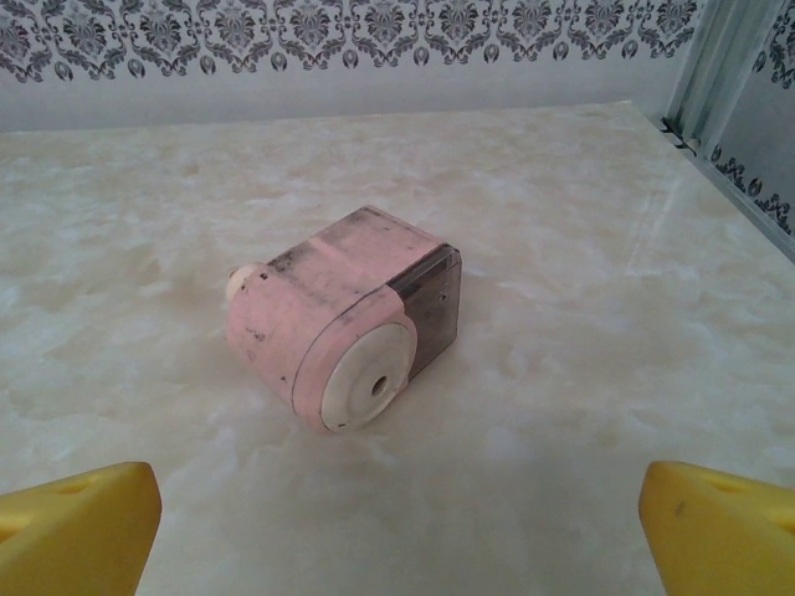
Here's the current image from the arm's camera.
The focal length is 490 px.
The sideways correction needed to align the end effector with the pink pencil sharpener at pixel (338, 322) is two centimetres left.
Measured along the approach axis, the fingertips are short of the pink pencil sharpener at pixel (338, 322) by eight centimetres.
